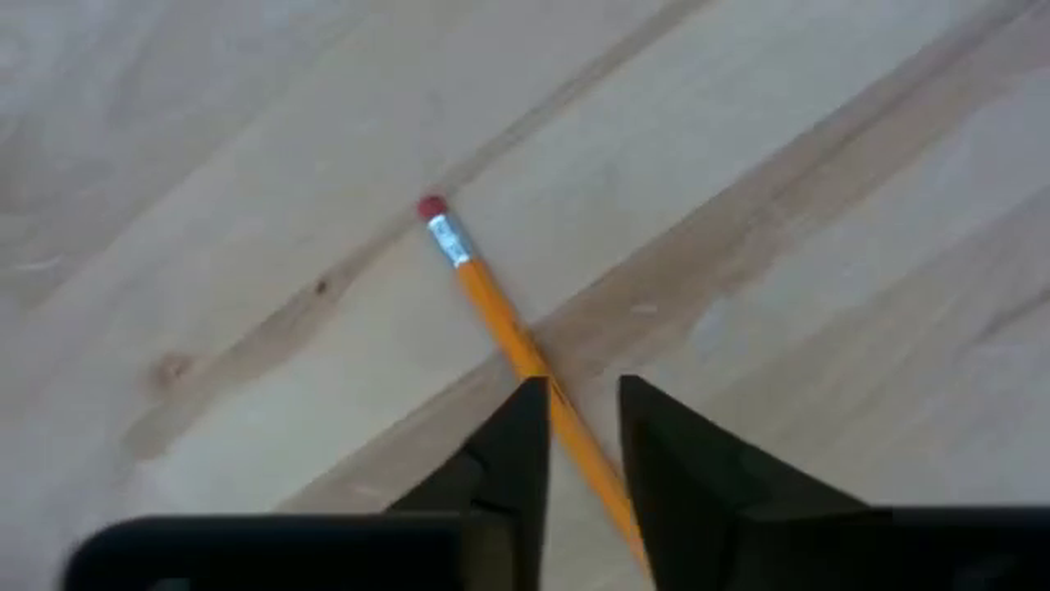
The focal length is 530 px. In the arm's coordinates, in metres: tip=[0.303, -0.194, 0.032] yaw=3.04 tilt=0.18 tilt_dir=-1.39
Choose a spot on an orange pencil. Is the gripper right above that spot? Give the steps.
Orange pencil: at (494, 306)
Where the gripper would land: (573, 345)
Offset right in the picture ≈ -0.021 m
Offset up in the picture ≈ 0.011 m
Picture right, in the arm's axes = (cos(yaw), sin(yaw)) = (cos(3.04), sin(3.04)) = (-0.995, 0.101)
Picture up, in the arm's axes = (-sin(yaw), cos(yaw)) = (-0.101, -0.995)
Move = offset right × picture right + offset up × picture up = -0.021 × (-0.995, 0.101) + 0.011 × (-0.101, -0.995) = (0.020, -0.013) m
New position = tip + move = (0.303, -0.194) + (0.020, -0.013) = (0.323, -0.207) m
Length of the move = √(0.020² + (-0.013)²) = 0.024 m
Lined up (within 0.02 m)? 0.024 ≥ 0.02, so no
